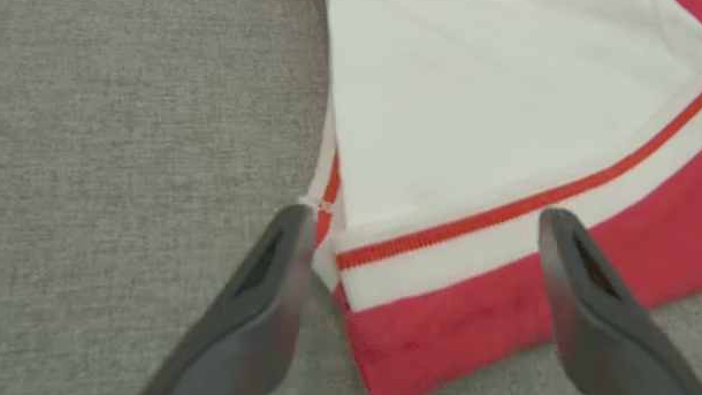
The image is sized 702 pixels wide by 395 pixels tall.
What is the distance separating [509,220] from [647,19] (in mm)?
103

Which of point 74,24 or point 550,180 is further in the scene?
point 74,24

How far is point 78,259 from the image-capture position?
0.131 metres

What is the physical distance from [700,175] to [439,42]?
3.39 inches

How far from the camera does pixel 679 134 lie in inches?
6.16

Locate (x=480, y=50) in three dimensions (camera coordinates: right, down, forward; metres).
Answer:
(0.040, -0.045, 0.167)

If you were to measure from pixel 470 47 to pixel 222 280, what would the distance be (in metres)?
0.098

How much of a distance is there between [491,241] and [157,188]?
0.083 meters

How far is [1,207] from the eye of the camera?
0.448 feet

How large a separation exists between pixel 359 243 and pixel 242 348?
0.051m

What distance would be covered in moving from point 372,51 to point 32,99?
91 millimetres

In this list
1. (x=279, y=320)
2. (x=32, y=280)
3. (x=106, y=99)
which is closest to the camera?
(x=279, y=320)

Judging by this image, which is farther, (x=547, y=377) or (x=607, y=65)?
(x=607, y=65)

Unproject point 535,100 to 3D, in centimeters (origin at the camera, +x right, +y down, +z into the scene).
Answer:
(5.4, -2.8, 15.8)

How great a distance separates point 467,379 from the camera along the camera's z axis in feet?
0.414

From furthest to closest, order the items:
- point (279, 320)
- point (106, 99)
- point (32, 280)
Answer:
point (106, 99) > point (32, 280) > point (279, 320)

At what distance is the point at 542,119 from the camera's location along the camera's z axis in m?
0.154

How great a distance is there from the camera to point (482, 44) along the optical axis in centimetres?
16.9

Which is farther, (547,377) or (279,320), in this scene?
(547,377)

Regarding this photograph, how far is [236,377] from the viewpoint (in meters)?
0.077

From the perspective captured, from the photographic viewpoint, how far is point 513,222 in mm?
134

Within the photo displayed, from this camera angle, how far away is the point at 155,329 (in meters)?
0.125

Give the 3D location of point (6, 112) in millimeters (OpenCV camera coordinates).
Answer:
(-88, -22, 153)
